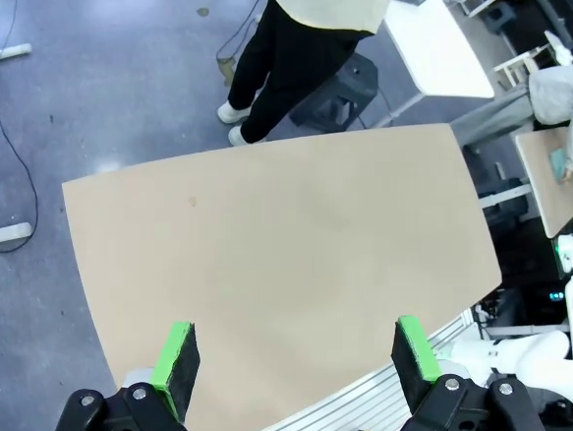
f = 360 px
Query: Find the depth of the spot at pixel <137, 70>. Reply in plain English.
Result: I'd say 166 cm.
Query: Next: the spot at pixel <37, 276> or the spot at pixel <105, 226>, which is closer to the camera? Reply in plain English.
Result: The spot at pixel <105, 226>, by the look of it.
Query: I need to know: is the spot at pixel <453, 301> over 200 cm from the camera? Answer yes or no.
Result: No
Query: What's the depth to the spot at pixel <502, 8>? Reply in plain English.
Result: Maybe 338 cm.
Query: Roughly how much farther back than the spot at pixel <355, 0> is the spot at pixel <546, 49>? Reply in plain English.
Result: 229 cm behind.
Query: What distance is there between the spot at pixel <453, 301> and the spot at pixel <37, 276>? Reply in plain English.
Result: 158 cm or so.
Query: What's the 3D distance the spot at pixel <355, 0> to the spot at pixel <502, 8>? Reply in plain English.
Result: Close to 422 cm.
